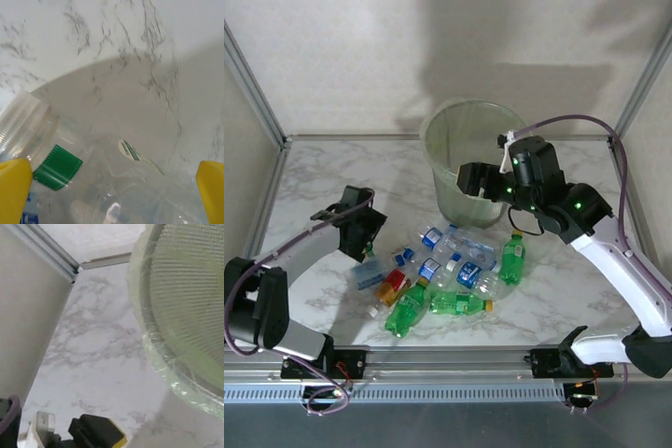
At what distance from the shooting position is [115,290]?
75.7cm

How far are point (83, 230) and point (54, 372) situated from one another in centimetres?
32.0

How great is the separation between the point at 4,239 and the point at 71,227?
0.154m

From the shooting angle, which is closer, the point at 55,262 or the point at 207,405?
the point at 207,405

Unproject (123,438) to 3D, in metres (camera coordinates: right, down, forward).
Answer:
(0.014, 0.124, 0.412)

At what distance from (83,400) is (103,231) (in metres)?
0.371

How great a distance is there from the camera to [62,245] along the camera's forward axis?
35.26 inches

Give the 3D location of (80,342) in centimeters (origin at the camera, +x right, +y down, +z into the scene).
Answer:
(-6.3, 1.5, 74.0)

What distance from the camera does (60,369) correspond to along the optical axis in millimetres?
736

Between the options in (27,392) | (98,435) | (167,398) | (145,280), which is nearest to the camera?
(145,280)

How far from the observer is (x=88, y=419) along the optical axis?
414 mm

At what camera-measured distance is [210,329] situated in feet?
1.026

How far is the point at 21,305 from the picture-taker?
0.857 m

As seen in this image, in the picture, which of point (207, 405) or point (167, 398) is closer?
point (207, 405)

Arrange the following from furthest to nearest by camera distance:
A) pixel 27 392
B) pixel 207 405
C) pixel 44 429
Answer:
1. pixel 27 392
2. pixel 44 429
3. pixel 207 405

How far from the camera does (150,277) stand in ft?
0.851

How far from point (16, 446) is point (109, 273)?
0.537 meters

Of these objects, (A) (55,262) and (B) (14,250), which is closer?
(B) (14,250)

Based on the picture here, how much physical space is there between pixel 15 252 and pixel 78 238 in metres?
0.146

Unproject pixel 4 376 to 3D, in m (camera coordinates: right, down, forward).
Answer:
(-0.237, 0.094, 0.810)

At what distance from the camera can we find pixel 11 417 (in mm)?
319

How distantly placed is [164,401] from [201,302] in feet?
0.857

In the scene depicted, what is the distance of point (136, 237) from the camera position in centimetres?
75.9
